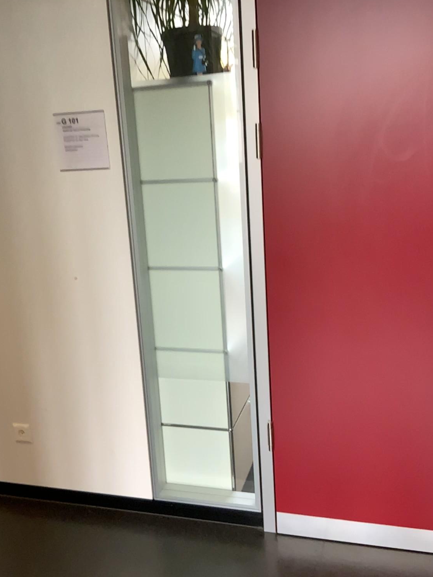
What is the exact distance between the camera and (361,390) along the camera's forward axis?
2302 mm

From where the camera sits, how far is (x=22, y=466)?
2.83 m

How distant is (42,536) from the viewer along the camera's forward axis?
2569 millimetres

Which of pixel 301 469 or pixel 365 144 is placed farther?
pixel 301 469

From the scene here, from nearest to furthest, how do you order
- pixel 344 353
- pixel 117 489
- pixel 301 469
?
pixel 344 353, pixel 301 469, pixel 117 489

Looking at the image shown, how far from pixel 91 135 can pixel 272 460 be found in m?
1.43

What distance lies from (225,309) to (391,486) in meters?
0.91

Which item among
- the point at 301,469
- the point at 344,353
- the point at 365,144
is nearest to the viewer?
the point at 365,144

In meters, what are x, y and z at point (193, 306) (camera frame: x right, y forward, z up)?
(-0.09, 2.52, -0.07)

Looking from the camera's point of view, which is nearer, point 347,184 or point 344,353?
point 347,184

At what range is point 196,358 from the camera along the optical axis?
8.43 ft

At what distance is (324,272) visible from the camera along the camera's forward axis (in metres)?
2.22

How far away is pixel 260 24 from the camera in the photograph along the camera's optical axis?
2.05m

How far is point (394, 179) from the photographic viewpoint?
6.79 ft

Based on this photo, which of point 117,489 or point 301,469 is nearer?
point 301,469

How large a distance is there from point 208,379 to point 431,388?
0.87 m

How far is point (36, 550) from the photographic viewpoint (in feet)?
8.14

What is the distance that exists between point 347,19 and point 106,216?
1.10 metres

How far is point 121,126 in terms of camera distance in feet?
7.51

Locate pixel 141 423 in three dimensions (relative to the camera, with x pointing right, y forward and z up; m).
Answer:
(-0.32, 2.62, -0.56)

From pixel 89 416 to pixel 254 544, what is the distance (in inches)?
33.5

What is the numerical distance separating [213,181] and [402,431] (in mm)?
1155

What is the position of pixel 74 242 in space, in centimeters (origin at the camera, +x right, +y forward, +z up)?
(-56, 245, 18)
